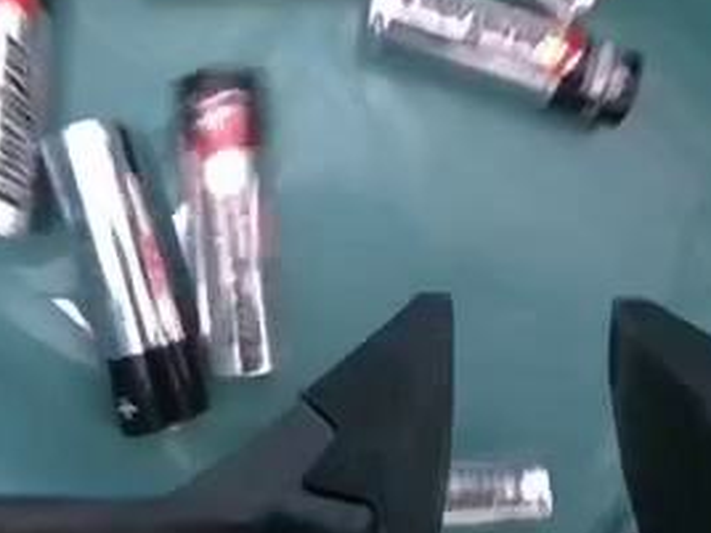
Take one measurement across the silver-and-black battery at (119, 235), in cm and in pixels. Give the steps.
Actual span ≈ 4.8 cm
Opposite edges: (92, 121), (166, 427)
Span in the image = √((166 - 92)² + (427 - 121)²) = 315 px
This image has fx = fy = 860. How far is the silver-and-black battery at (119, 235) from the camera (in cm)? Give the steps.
Depth = focal length · actual span / span in the image = 860 · 4.8 / 315 = 13.1 cm
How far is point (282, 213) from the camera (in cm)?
14.4
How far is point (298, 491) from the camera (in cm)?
6.0
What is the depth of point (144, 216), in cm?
13.3
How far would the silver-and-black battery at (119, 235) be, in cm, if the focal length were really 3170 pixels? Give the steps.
Depth = focal length · actual span / span in the image = 3170 · 4.8 / 315 = 48.3 cm
